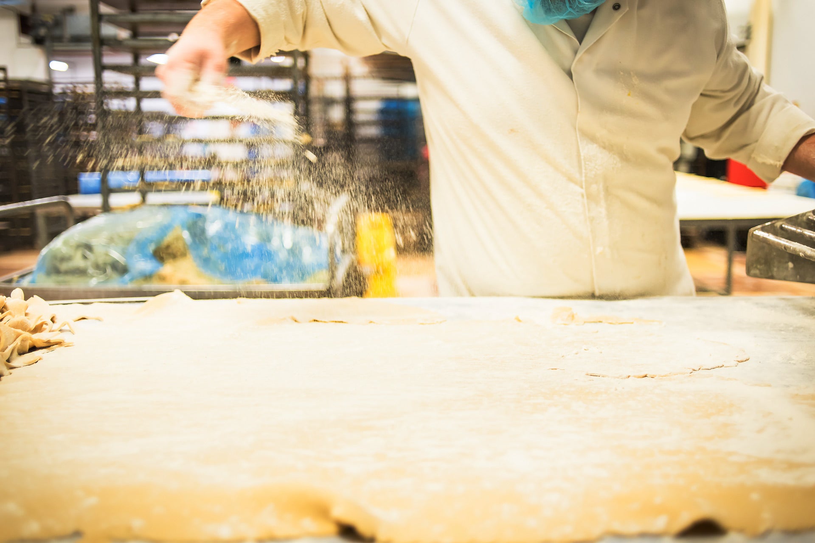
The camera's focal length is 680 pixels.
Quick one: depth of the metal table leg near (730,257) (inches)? 108.6 inches
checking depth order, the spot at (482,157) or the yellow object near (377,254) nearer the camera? The spot at (482,157)
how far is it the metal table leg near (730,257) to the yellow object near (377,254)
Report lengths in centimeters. 143.7 centimeters
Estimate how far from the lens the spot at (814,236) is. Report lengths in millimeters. 1283 millimeters
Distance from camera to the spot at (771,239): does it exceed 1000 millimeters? Yep
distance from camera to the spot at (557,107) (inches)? 55.4 inches
